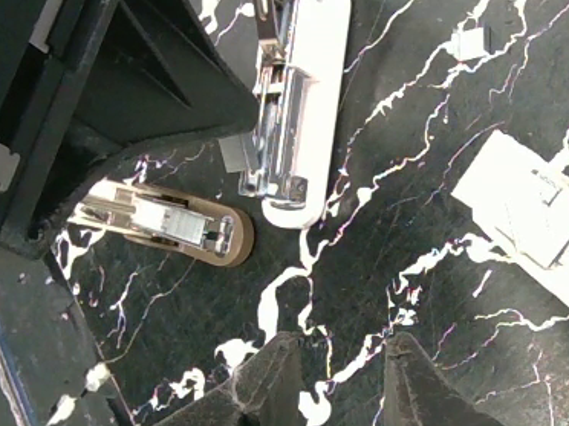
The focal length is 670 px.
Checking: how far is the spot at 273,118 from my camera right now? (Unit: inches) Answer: 10.6 in.
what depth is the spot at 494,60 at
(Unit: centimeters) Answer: 24.2 cm.
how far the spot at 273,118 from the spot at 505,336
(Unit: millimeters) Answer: 124 mm.
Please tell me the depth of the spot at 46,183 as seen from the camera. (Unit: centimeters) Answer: 17.8 cm.
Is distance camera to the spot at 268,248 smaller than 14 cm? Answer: No.
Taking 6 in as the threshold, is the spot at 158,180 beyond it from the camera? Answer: Yes.
